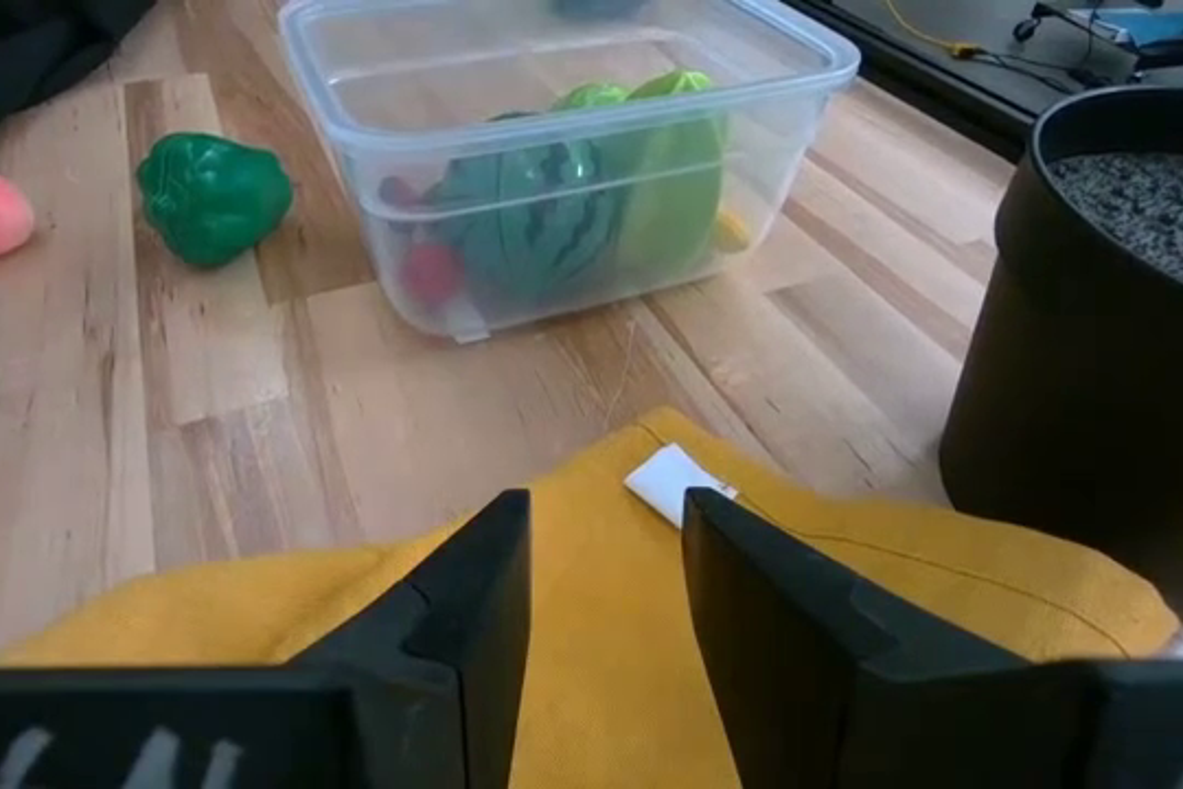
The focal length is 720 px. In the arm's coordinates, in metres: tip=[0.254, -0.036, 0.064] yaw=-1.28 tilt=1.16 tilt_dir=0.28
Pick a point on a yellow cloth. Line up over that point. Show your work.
Yellow cloth: pixel (618, 719)
Where the gripper would land: (587, 718)
Gap right in the picture ~ 0.006 m
Gap up in the picture ~ 0.000 m
Picture right, in the arm's axes = (cos(yaw), sin(yaw)) = (cos(-1.28), sin(-1.28)) = (0.287, -0.958)
Picture up, in the arm's axes = (-sin(yaw), cos(yaw)) = (0.958, 0.287)
Move = gap right * picture right + gap up * picture up = 0.006 * (0.287, -0.958) + 0.000 * (0.958, 0.287) = (0.002, -0.006) m
Goal = tip + move = (0.254, -0.036) + (0.002, -0.006) = (0.256, -0.042) m
Length of the move = sqrt(0.002**2 + (-0.006)**2) = 0.006 m
Already lined up (within 0.02 m)? 0.006 < 0.02, so yes
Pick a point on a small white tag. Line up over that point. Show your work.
Small white tag: pixel (669, 474)
Where the gripper would land: (587, 718)
Gap right in the picture ~ 0.023 m
Gap up in the picture ~ 0.060 m
Picture right, in the arm's axes = (cos(yaw), sin(yaw)) = (cos(-1.28), sin(-1.28)) = (0.287, -0.958)
Picture up, in the arm's axes = (-sin(yaw), cos(yaw)) = (0.958, 0.287)
Move = gap right * picture right + gap up * picture up = 0.023 * (0.287, -0.958) + 0.060 * (0.958, 0.287) = (0.064, -0.005) m
Goal = tip + move = (0.254, -0.036) + (0.064, -0.005) = (0.318, -0.041) m
Length of the move = sqrt(0.064**2 + (-0.005)**2) = 0.064 m
Already lined up (within 0.02 m)? 0.064 >= 0.02, so no
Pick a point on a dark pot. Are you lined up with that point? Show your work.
Dark pot: pixel (1087, 452)
Where the gripper would land: (587, 718)
Gap right in the picture ~ 0.110 m
Gap up in the picture ~ 0.040 m
Picture right, in the arm's axes = (cos(yaw), sin(yaw)) = (cos(-1.28), sin(-1.28)) = (0.287, -0.958)
Picture up, in the arm's axes = (-sin(yaw), cos(yaw)) = (0.958, 0.287)
Move = gap right * picture right + gap up * picture up = 0.110 * (0.287, -0.958) + 0.040 * (0.958, 0.287) = (0.070, -0.094) m
Goal = tip + move = (0.254, -0.036) + (0.070, -0.094) = (0.324, -0.130) m
Length of the move = sqrt(0.070**2 + (-0.094)**2) = 0.117 m
Lined up (within 0.02 m)? 0.117 >= 0.02, so no
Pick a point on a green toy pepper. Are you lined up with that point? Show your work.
Green toy pepper: pixel (215, 185)
Where the gripper would land: (587, 718)
Gap right in the picture ~ -0.127 m
Gap up in the picture ~ 0.172 m
Picture right, in the arm's axes = (cos(yaw), sin(yaw)) = (cos(-1.28), sin(-1.28)) = (0.287, -0.958)
Picture up, in the arm's axes = (-sin(yaw), cos(yaw)) = (0.958, 0.287)
Move = gap right * picture right + gap up * picture up = -0.127 * (0.287, -0.958) + 0.172 * (0.958, 0.287) = (0.128, 0.171) m
Goal = tip + move = (0.254, -0.036) + (0.128, 0.171) = (0.382, 0.135) m
Length of the move = sqrt(0.128**2 + 0.171**2) = 0.214 m
Lined up (within 0.02 m)? 0.214 >= 0.02, so no
